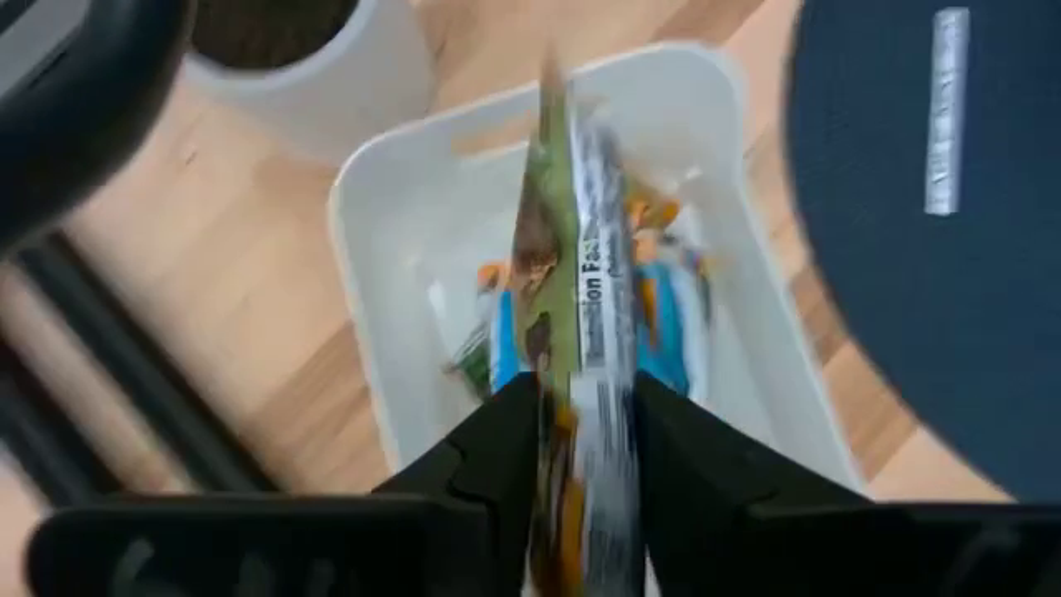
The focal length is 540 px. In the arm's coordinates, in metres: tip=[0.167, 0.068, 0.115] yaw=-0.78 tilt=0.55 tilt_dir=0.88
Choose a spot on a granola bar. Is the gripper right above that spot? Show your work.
Granola bar: at (584, 282)
Spot straight below the gripper: (584, 397)
Error right in the image ≈ 0.000 m
Error up in the image ≈ 0.020 m
Image right, in the arm's axes = (cos(yaw), sin(yaw)) = (cos(-0.78), sin(-0.78)) = (0.711, -0.703)
Image up, in the arm's axes = (-sin(yaw), cos(yaw)) = (0.703, 0.711)
Move = error right · image right + error up · image up = 0.000 · (0.711, -0.703) + 0.020 · (0.703, 0.711) = (0.014, 0.014) m
Goal = tip + move = (0.167, 0.068) + (0.014, 0.014) = (0.181, 0.082) m
Length of the move = √(0.014² + 0.014²) = 0.01980 m
Lined up (within 0.02 m)? 0.01980 < 0.02, so yes
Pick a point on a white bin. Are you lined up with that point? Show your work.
White bin: at (400, 184)
Spot straight below the gripper: (584, 397)
Error right in the image ≈ -0.065 m
Error up in the image ≈ 0.082 m
Image right, in the arm's axes = (cos(yaw), sin(yaw)) = (cos(-0.78), sin(-0.78)) = (0.711, -0.703)
Image up, in the arm's axes = (-sin(yaw), cos(yaw)) = (0.703, 0.711)
Move = error right · image right + error up · image up = -0.065 · (0.711, -0.703) + 0.082 · (0.703, 0.711) = (0.011, 0.104) m
Goal = tip + move = (0.167, 0.068) + (0.011, 0.104) = (0.178, 0.172) m
Length of the move = √(0.011² + 0.104²) = 0.105 m
Lined up (within 0.02 m)? 0.105 ≥ 0.02, so no
